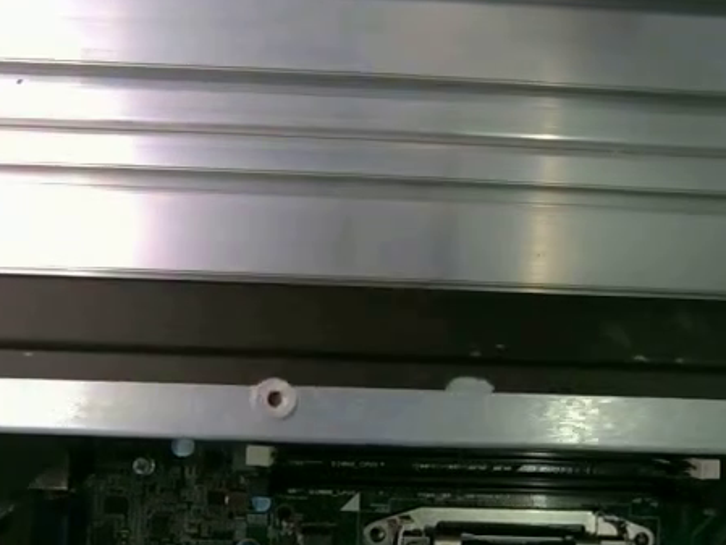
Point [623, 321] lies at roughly 7.7 cm from the camera.
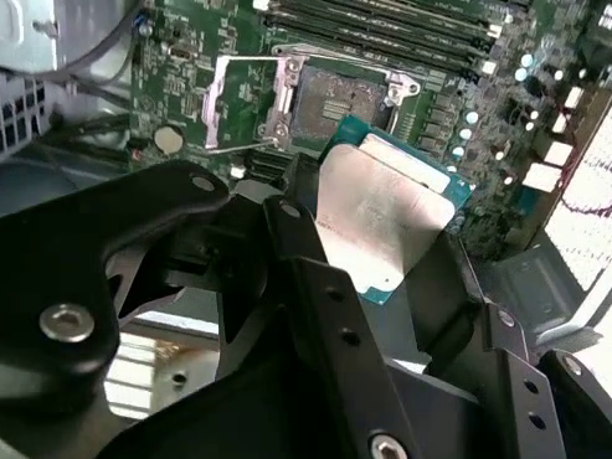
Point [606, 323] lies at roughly 25.9 cm from the camera.
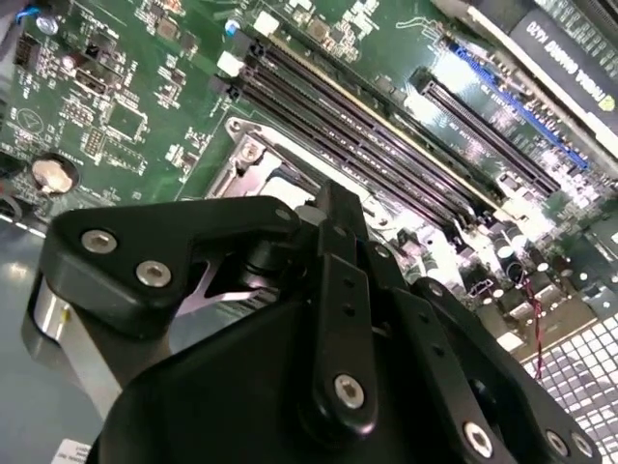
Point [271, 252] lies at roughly 10.9 cm from the camera.
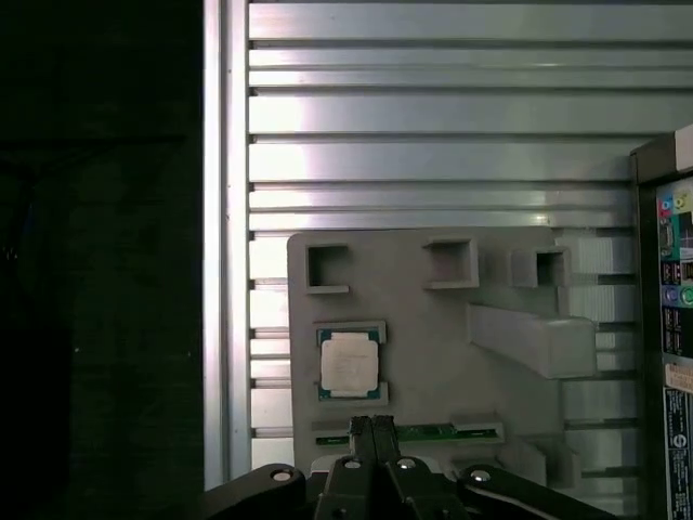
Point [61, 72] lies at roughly 118.1 cm from the camera.
